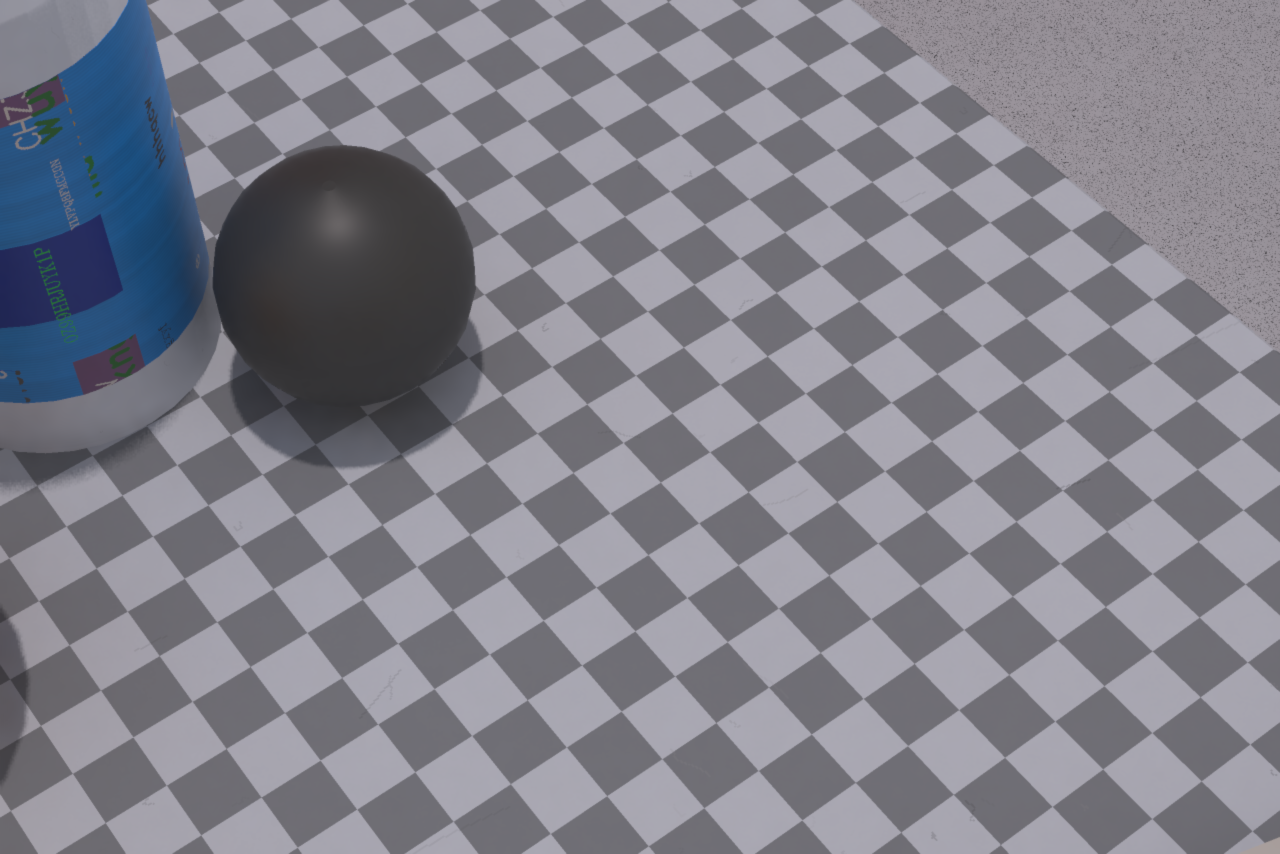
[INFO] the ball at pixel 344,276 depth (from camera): 38 centimetres
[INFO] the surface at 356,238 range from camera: 38 centimetres
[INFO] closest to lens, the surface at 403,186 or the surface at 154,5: The surface at 403,186
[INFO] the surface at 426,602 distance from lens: 38 centimetres
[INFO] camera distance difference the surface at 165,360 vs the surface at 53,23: 7 centimetres
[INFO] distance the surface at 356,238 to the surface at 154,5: 13 centimetres
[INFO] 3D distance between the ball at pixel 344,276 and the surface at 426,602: 6 centimetres
